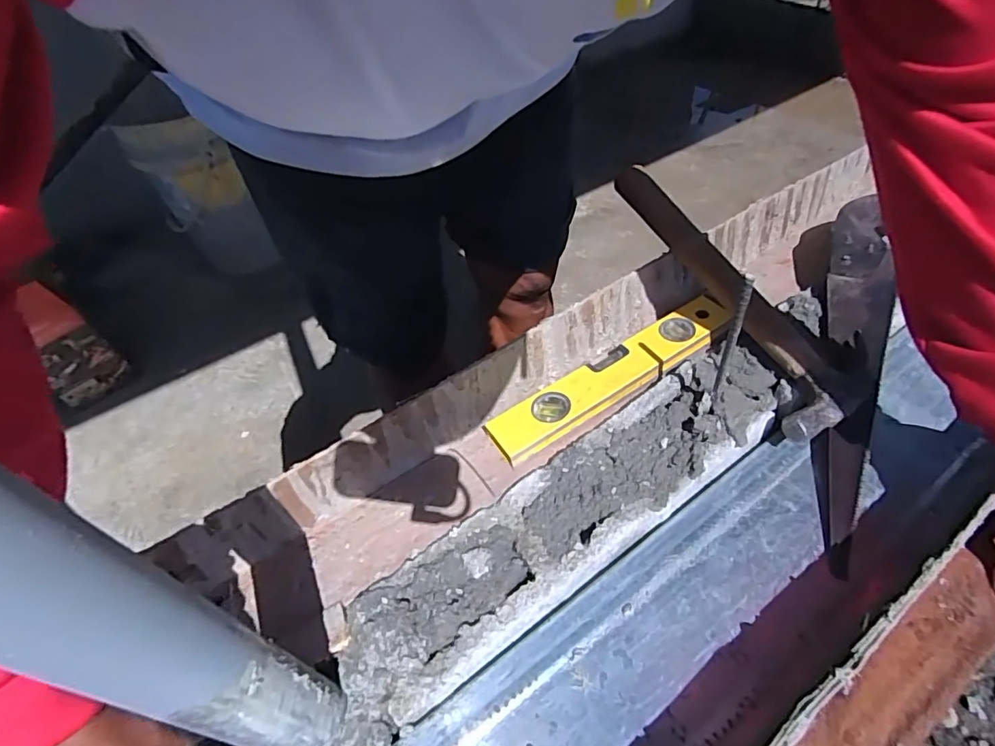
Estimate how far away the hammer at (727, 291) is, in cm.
55.7
